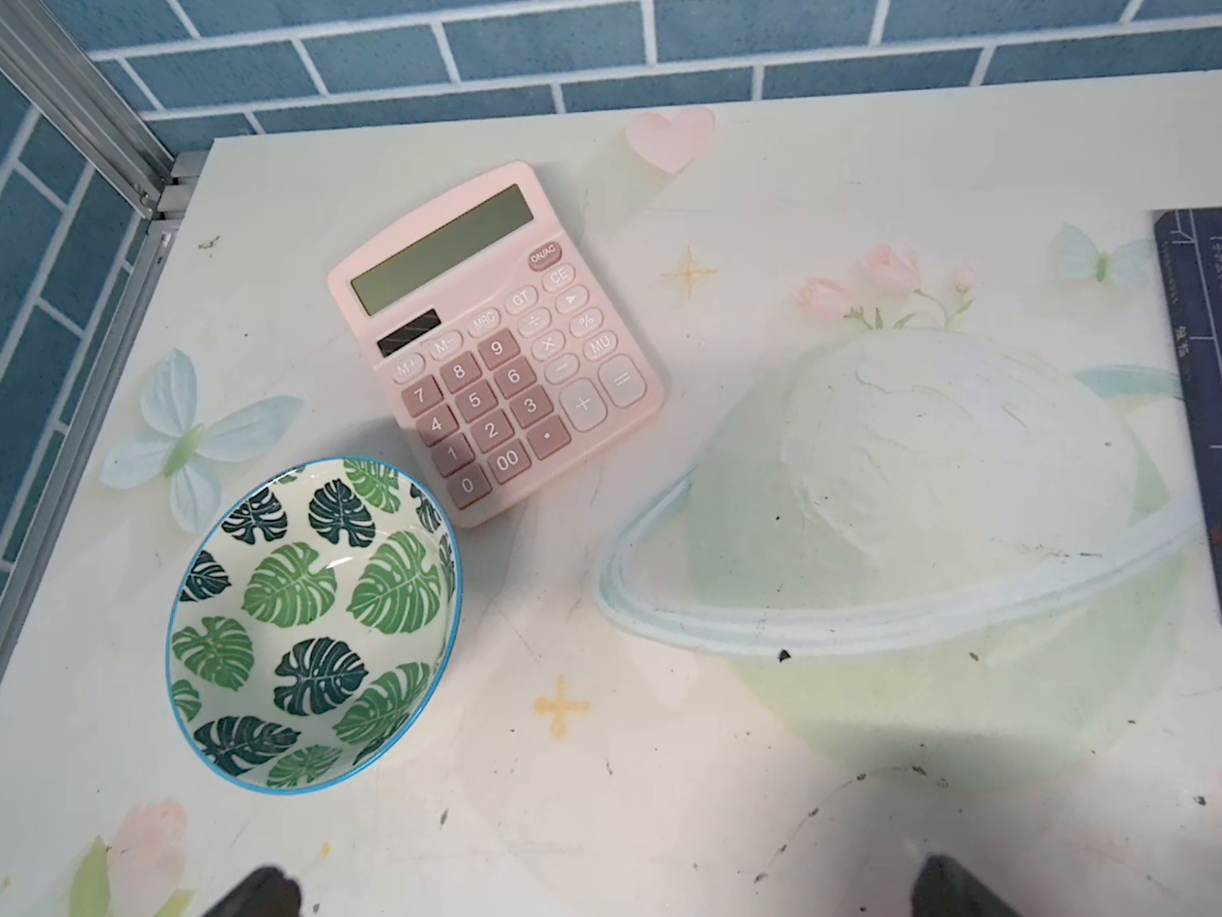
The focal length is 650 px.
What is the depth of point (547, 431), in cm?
30.5
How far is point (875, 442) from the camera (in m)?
0.294
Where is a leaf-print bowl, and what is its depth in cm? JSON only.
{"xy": [316, 613], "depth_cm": 29.7}
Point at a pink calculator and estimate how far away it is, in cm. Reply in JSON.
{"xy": [509, 362], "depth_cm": 31.4}
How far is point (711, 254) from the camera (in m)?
0.343
